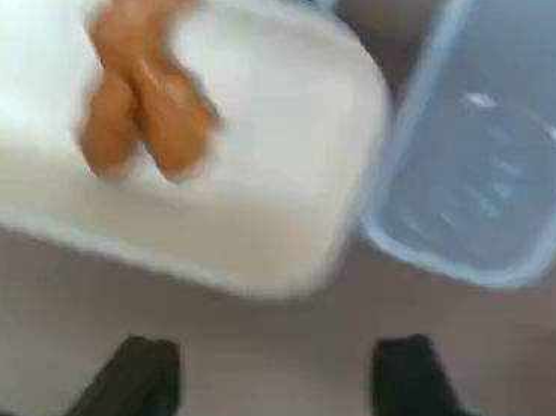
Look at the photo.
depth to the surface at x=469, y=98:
29.1 centimetres
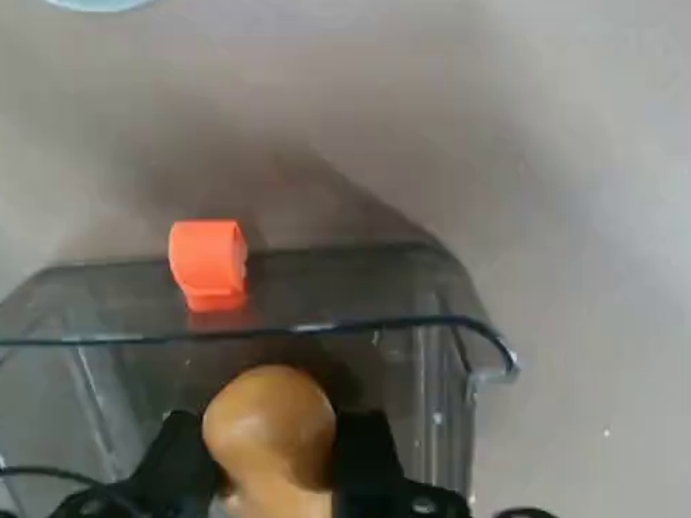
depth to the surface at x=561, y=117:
13.2 centimetres
